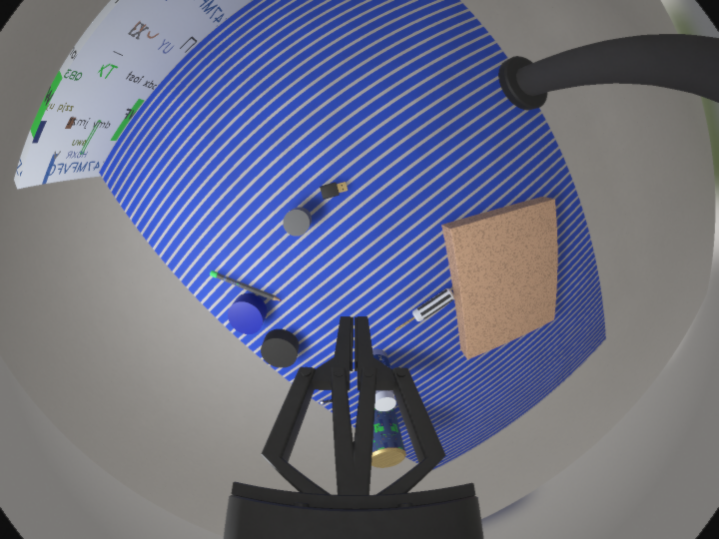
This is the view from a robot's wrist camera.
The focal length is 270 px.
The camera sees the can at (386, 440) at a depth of 0.369 m.
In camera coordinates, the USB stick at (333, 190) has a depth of 0.328 m.
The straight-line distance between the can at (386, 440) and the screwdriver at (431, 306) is 0.229 m.
